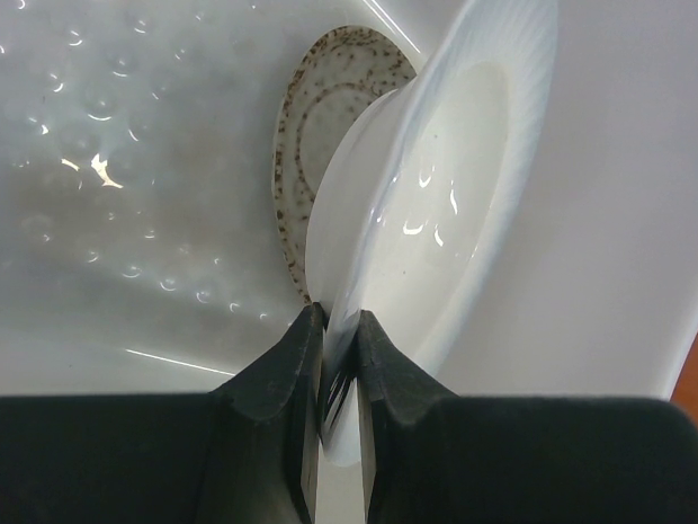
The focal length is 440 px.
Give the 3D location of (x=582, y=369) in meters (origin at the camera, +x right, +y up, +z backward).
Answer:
(0.115, -0.052, -0.216)

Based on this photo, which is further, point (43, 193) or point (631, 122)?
point (631, 122)

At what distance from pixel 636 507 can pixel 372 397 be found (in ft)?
0.17

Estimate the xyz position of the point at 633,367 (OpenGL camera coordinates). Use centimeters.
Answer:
(13.0, -4.8, -20.1)

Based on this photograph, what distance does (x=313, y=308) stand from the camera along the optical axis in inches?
5.64

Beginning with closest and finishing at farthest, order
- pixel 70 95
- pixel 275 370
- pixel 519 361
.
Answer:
pixel 275 370 < pixel 70 95 < pixel 519 361

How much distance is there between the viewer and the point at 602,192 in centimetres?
21.6

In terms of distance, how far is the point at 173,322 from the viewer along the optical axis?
0.658ft

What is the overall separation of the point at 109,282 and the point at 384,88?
0.16 m

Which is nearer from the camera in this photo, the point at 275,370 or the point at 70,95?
the point at 275,370

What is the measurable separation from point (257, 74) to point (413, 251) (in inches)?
4.26

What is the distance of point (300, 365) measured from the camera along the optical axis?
9.4 centimetres

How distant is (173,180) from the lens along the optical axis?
18.8cm

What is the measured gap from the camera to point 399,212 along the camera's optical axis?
0.20m

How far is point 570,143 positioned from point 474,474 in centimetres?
22.6

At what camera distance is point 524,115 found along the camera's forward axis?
189mm

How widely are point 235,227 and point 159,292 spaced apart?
45 millimetres

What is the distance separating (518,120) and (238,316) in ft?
0.52

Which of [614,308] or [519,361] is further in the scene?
[519,361]

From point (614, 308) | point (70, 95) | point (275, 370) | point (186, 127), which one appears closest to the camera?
point (275, 370)

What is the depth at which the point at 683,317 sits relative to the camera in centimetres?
19.8

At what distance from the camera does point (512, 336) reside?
0.785 ft

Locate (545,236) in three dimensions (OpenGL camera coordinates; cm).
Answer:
(10.3, 1.4, -23.2)
